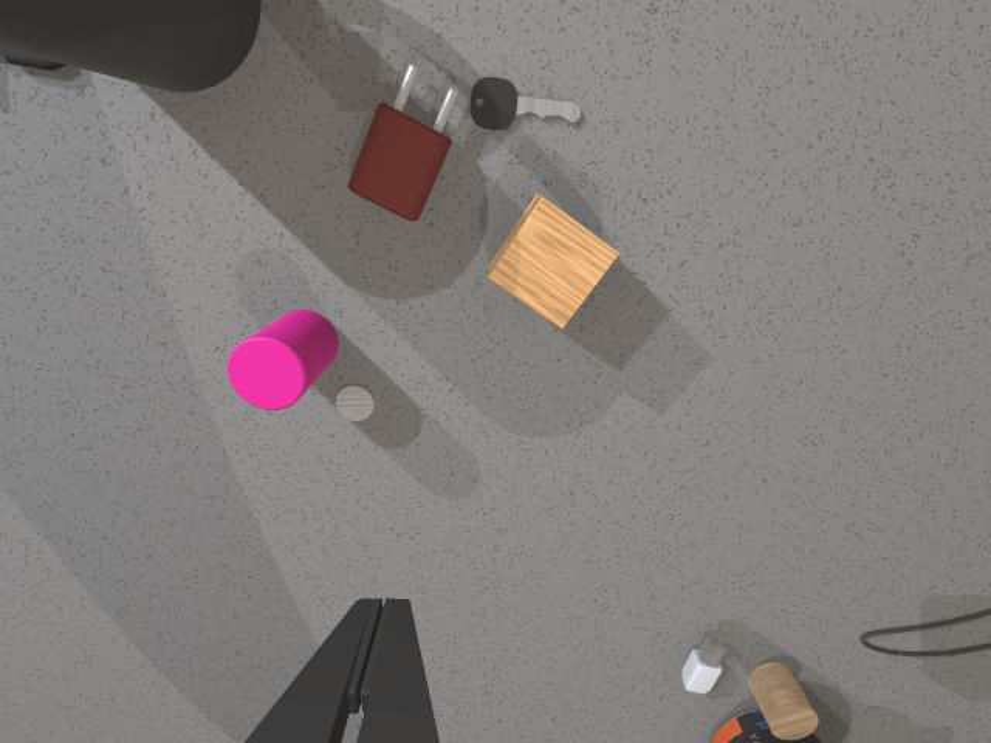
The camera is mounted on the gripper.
Question: Quick one: fingertip distance to the cylinder at column 782, row 701? Report lengths in cm.
Answer: 33.0

Question: I need to point straight at the cylinder at column 282, row 359. How much left/right, how much up/down? Report lengths in cm. Use signs: + is right and down.
Answer: [-6.8, -1.7]

Question: The block: still ahead of the fingertips after they advance 20 cm in the direction they face? Write 1 for yes and 0 for no.
Answer: 0

Question: Moving forward 30 cm along where it's aimed, does the hand stay short of the key? Write 1 for yes and 0 for no.
Answer: 0

Question: Right or left: which way to slide the gripper toward the key?
Answer: right

